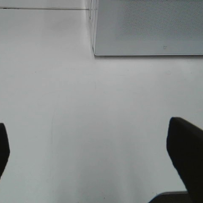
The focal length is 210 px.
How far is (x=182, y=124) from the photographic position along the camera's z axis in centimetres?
11.4

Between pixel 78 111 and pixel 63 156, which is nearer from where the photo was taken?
pixel 63 156

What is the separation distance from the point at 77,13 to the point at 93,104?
376mm

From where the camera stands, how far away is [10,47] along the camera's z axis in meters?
0.541

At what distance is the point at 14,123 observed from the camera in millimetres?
398

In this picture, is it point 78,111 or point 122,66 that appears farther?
point 122,66

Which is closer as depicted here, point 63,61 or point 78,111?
point 78,111

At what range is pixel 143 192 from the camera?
341 millimetres

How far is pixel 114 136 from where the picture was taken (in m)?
0.398

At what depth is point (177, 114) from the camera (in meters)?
0.440

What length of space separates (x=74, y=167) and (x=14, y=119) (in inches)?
6.04

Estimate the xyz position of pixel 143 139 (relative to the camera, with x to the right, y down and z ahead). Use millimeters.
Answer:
(78, 70, 400)

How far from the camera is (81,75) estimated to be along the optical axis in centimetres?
49.2

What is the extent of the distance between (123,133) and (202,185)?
1.005 ft

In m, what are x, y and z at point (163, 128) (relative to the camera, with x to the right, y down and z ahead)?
(0.120, 0.052, 0.418)

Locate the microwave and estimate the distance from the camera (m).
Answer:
(157, 30), 0.482 m

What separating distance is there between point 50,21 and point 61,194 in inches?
19.77

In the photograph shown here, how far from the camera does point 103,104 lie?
44.3 cm
